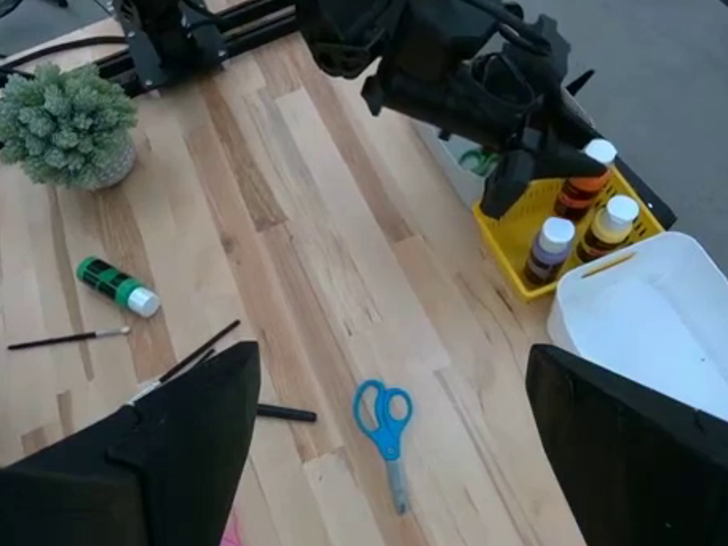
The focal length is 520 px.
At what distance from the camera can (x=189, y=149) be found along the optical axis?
66.8 centimetres

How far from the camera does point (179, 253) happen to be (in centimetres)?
60.3

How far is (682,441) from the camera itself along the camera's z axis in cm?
6.6

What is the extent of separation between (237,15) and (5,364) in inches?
21.71

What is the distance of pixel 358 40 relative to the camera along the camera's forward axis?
1.355 ft

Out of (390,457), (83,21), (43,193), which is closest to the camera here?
(390,457)

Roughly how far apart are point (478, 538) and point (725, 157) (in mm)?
1621

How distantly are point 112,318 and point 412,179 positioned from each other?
38.1cm

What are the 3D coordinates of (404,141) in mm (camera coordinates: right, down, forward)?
(50, -163, 646)

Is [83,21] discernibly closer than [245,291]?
No

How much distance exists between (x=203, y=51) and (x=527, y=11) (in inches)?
63.44

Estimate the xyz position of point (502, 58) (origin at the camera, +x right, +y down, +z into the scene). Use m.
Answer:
(0.106, -0.166, 0.402)

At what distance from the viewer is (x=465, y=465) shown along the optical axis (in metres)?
0.48

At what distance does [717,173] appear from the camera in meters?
1.57

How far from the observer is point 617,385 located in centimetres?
8.5

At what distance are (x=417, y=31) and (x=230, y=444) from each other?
1.159ft

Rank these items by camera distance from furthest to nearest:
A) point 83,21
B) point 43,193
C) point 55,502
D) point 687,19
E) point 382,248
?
point 83,21 → point 687,19 → point 43,193 → point 382,248 → point 55,502

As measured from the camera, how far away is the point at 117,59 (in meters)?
0.72

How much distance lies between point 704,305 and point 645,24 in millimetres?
1775

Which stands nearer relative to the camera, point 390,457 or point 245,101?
point 390,457

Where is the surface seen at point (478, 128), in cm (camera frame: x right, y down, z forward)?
(9.6, -12.2, 44.1)

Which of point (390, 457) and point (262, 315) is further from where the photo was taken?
point (262, 315)

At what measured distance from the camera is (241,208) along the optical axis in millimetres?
623
